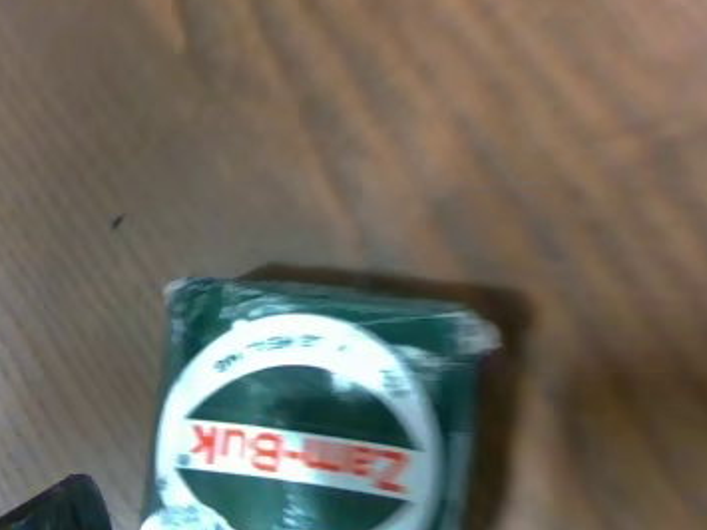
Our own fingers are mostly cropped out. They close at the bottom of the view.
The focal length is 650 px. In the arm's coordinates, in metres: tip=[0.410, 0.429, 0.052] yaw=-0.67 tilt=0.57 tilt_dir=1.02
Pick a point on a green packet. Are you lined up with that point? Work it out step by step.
Green packet: at (303, 497)
Going straight down, the gripper lands at: (431, 486)
Gap right in the picture ≈ -0.025 m
Gap up in the picture ≈ -0.003 m
Picture right, in the arm's axes = (cos(yaw), sin(yaw)) = (cos(-0.67), sin(-0.67)) = (0.784, -0.621)
Picture up, in the arm's axes = (-sin(yaw), cos(yaw)) = (0.621, 0.784)
Move = gap right × picture right + gap up × picture up = -0.025 × (0.784, -0.621) + (-0.003) × (0.621, 0.784) = (-0.021, 0.013) m
Target = tip + move = (0.410, 0.429) + (-0.021, 0.013) = (0.389, 0.442) m
Distance to move = √((-0.021)² + 0.013²) = 0.025 m
Lined up (within 0.02 m)? 0.025 ≥ 0.02, so no
